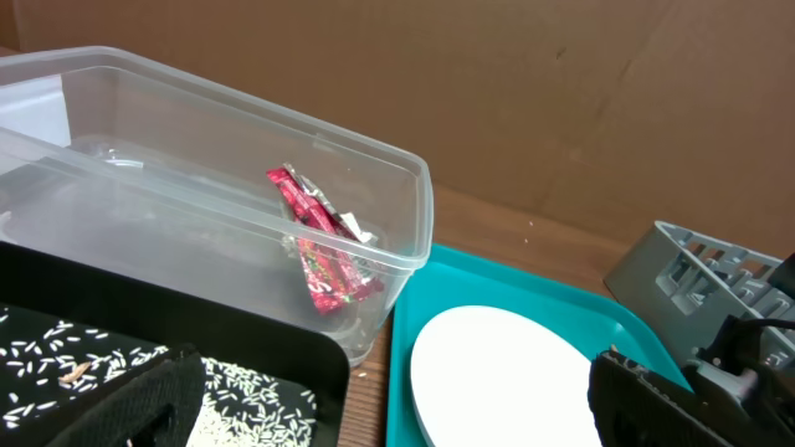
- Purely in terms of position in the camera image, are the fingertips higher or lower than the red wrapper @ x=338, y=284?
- Lower.
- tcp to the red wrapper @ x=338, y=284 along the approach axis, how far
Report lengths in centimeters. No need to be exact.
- ~14 centimeters.
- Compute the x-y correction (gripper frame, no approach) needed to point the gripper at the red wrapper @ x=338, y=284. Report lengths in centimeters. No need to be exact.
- Left by 4 centimeters, down by 7 centimeters.
